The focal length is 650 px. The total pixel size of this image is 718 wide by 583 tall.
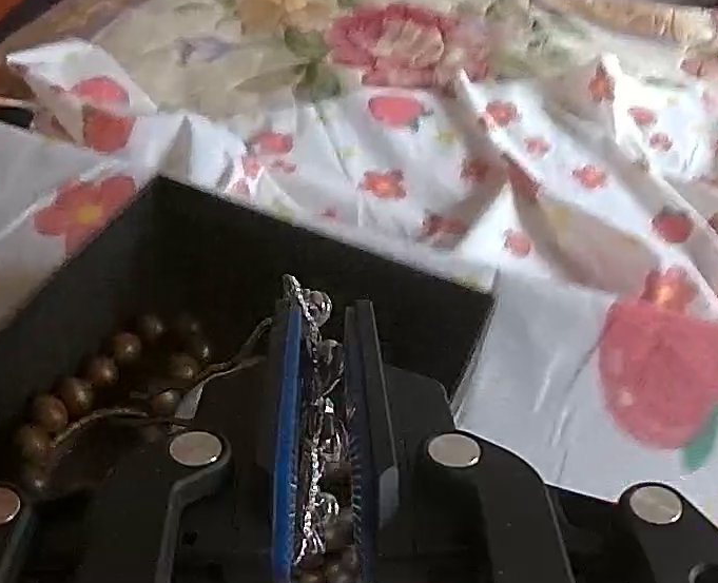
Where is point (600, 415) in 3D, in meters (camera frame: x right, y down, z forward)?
(0.089, 0.049, 0.229)

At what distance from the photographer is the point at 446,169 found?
737 millimetres

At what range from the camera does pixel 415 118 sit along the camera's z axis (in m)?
0.797

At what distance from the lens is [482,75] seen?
875 millimetres

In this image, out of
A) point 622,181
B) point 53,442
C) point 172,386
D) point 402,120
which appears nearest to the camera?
point 53,442

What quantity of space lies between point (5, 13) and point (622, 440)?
1.155 metres

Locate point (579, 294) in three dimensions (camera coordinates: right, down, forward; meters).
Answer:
(0.093, 0.004, 0.266)

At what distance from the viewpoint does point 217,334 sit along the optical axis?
23.8 centimetres

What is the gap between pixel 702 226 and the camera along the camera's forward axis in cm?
65.0

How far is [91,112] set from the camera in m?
0.618

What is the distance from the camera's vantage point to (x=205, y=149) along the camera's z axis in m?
0.601

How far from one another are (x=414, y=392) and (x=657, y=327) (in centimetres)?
19.2

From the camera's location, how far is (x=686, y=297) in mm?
529

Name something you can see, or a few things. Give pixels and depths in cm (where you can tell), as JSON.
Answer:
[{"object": "box", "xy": [114, 237], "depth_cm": 21.2}, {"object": "silver bracelet", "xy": [319, 431]}]

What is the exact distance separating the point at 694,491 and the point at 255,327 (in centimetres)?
17.3

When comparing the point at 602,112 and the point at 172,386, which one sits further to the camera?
the point at 602,112

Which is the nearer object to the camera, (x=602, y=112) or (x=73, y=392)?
(x=73, y=392)

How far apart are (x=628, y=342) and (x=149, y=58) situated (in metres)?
0.797
